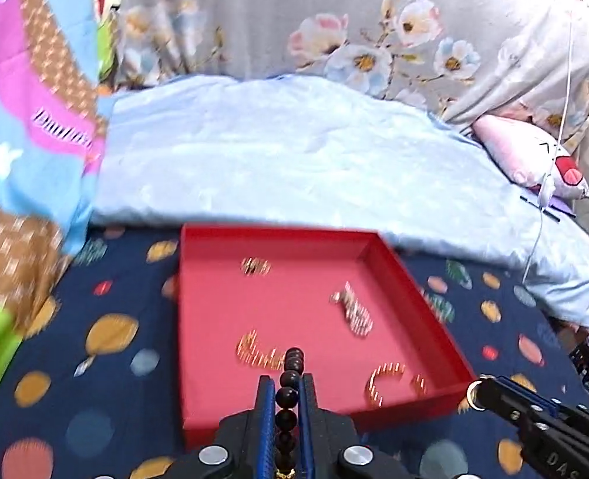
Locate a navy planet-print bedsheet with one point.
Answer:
(62, 380)

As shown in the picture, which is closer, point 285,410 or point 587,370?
point 285,410

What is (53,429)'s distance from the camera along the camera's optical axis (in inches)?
8.10

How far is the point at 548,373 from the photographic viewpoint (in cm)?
35.8

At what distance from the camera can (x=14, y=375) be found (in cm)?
23.4

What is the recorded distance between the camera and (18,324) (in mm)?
271

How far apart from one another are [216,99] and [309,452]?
3.202 feet

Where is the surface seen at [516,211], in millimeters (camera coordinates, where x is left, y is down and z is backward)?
(-527, -84, -748)

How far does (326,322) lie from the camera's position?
1.202 ft

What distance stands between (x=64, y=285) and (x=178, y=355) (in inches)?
6.68

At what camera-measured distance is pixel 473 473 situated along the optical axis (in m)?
0.24

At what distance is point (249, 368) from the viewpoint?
300 millimetres

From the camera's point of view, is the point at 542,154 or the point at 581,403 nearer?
the point at 581,403

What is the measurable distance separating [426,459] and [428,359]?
0.347 ft

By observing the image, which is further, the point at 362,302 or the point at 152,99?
the point at 152,99

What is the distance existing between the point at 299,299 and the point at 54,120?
47.3 cm

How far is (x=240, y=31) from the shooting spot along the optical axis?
1.00 metres

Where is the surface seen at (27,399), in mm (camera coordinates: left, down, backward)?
(225, 125, -219)
